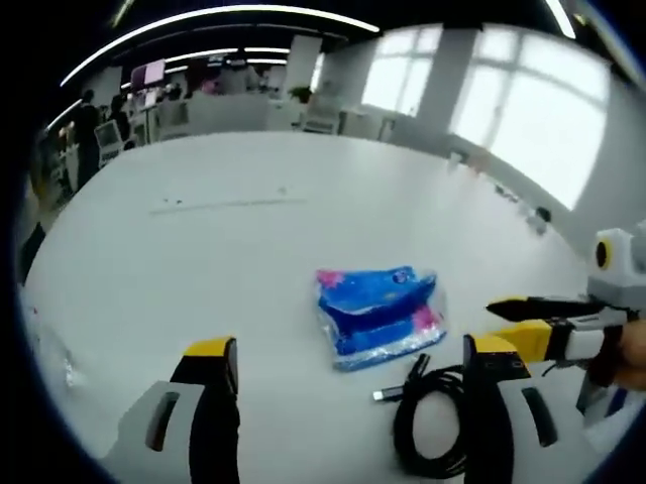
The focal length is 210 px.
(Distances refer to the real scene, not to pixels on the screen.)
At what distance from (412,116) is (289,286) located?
10.449 feet

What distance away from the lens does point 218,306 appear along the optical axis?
0.594 feet

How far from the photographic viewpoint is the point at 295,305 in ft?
0.679

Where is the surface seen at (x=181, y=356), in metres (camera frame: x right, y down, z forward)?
(-0.144, 0.096, 0.130)

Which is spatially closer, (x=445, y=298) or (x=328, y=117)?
(x=445, y=298)

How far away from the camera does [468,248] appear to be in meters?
0.369

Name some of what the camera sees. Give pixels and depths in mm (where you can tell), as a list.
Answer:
- white table [202, 242]: 237 mm
- coiled black cable [434, 424]

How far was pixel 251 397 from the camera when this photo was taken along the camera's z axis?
0.127 metres

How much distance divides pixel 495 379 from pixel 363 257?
23.4 centimetres

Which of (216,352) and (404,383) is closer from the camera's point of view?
(216,352)

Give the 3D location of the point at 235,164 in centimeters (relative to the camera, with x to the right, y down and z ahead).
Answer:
(-25.9, -19.9, 43.7)

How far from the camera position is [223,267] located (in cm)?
21.7

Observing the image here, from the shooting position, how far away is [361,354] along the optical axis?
0.174m

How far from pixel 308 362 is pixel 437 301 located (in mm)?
174

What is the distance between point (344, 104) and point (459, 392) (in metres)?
3.314

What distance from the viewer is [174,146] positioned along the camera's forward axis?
1.699ft

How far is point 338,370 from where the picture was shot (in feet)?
0.538

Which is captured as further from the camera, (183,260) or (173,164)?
(173,164)
